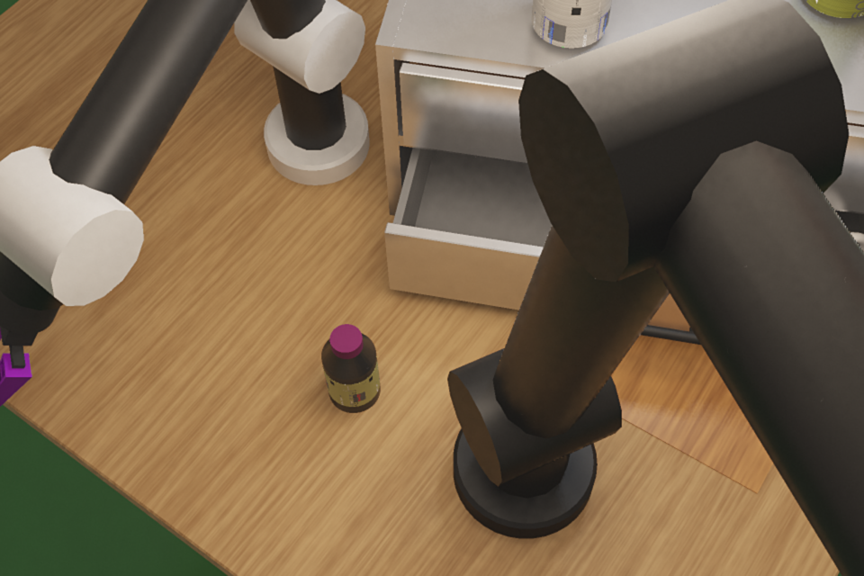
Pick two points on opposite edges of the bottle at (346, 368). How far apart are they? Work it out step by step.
Actual size ~ 5.1 cm
Endpoints: (324, 372), (377, 364)
Size in the image = sqrt((377 - 324)**2 + (372 - 364)**2) = 54 px
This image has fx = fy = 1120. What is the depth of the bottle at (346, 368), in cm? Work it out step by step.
Distance from the camera = focal length * actual size / size in the image = 1120 * 5.1 / 54 = 105.8 cm
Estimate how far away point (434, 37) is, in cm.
100.7
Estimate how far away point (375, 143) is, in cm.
128.4
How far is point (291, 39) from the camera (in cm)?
107.8
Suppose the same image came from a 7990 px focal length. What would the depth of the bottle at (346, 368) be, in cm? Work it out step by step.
Distance from the camera = focal length * actual size / size in the image = 7990 * 5.1 / 54 = 754.6 cm
